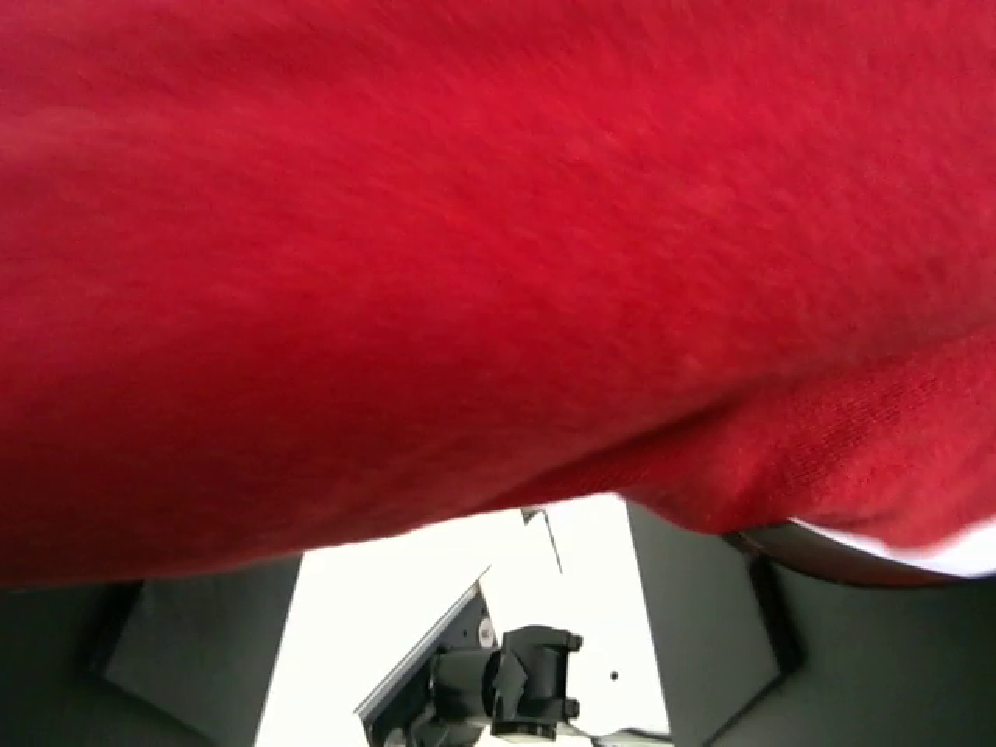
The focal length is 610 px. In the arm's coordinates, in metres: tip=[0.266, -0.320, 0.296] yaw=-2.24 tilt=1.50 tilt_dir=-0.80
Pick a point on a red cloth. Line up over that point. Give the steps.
Red cloth: pixel (215, 310)
Going straight down, the gripper lands: left of the picture
Offset right in the picture ~ -0.094 m (measured parallel to the ground, though from here the point appears right of the landing spot)
Offset up in the picture ~ -0.033 m
Picture right, in the arm's axes = (cos(yaw), sin(yaw)) = (cos(-2.24), sin(-2.24)) = (-0.620, -0.784)
Picture up, in the arm's axes = (-sin(yaw), cos(yaw)) = (0.784, -0.620)
Move = offset right * picture right + offset up * picture up = -0.094 * (-0.620, -0.784) + (-0.033) * (0.784, -0.620) = (0.032, 0.094) m
New position = tip + move = (0.266, -0.320) + (0.032, 0.094) = (0.298, -0.226) m
Distance to move = sqrt(0.032**2 + 0.094**2) = 0.099 m
Lined up before the move (within 0.02 m)? 0.099 >= 0.02, so no
